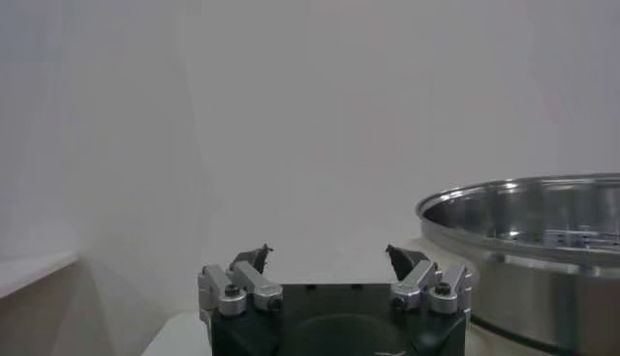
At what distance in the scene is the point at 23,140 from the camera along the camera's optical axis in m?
0.61

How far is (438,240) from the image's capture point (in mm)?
280

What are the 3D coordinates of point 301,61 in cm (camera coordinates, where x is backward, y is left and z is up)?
(-62.0, 1.9, 23.0)

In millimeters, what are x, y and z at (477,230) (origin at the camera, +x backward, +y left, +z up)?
(-396, -207, -64)

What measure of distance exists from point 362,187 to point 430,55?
29.3 centimetres

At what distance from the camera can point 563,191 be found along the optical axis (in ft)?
1.29

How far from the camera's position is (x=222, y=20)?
1.979 feet

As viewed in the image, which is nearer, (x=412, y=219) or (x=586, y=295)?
(x=586, y=295)

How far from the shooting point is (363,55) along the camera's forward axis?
62.3 cm

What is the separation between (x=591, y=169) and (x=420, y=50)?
43.2 cm

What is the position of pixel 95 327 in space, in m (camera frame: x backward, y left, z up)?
(-0.674, 0.462, -0.316)

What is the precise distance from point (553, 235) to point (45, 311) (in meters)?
0.93

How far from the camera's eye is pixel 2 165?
24.13 inches

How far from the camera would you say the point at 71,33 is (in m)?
0.59

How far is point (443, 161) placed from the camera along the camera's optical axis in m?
0.66

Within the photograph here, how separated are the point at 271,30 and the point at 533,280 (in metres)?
0.58

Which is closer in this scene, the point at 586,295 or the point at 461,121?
the point at 586,295

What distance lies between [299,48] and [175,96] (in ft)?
0.84

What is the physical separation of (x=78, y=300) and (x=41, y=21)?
0.55 metres

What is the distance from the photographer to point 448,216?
0.38 meters

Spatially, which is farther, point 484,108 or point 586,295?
point 484,108
